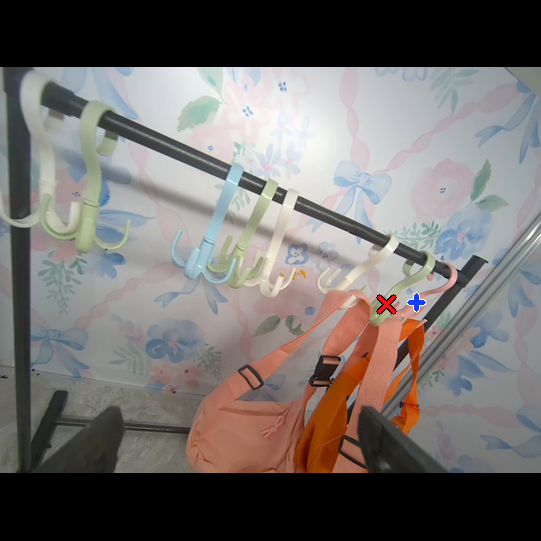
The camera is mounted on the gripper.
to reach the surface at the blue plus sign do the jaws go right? Yes
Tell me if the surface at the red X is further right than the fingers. Yes
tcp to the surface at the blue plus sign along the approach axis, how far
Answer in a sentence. Only counting the approach direction, the surface at the blue plus sign is forward of the fingertip plane by 294 mm.
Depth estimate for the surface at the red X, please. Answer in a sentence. The depth at the surface at the red X is 395 mm.
